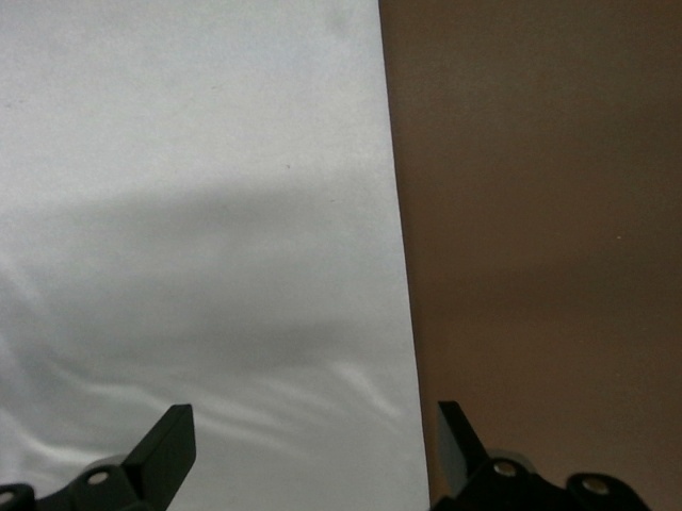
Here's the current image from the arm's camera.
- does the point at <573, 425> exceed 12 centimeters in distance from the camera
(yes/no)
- yes
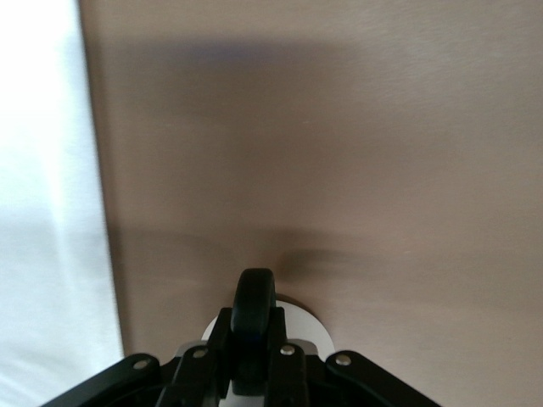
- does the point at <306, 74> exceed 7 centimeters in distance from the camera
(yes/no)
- yes
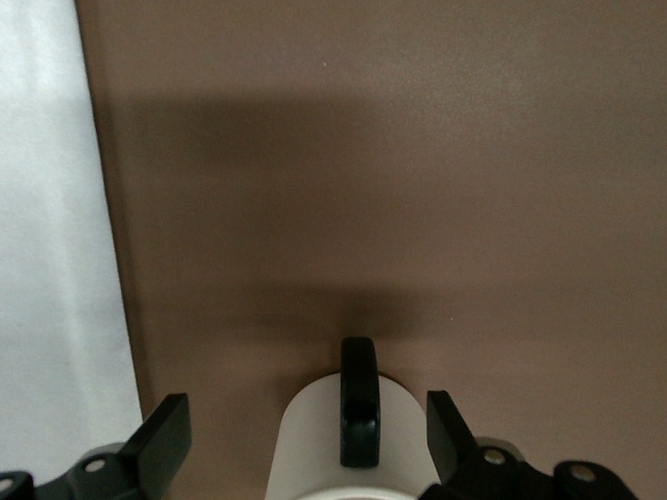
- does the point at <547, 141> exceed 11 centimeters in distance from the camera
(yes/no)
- yes
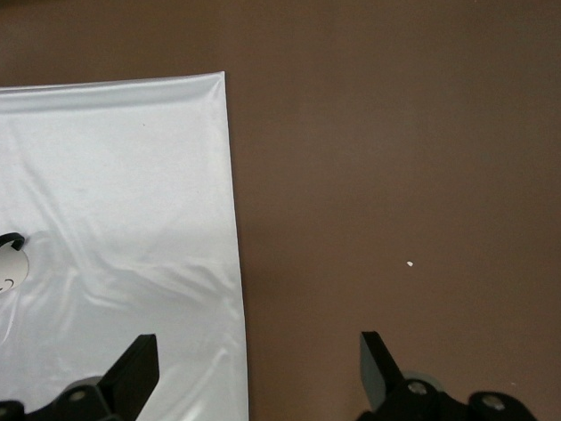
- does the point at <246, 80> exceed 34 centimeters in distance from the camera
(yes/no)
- yes
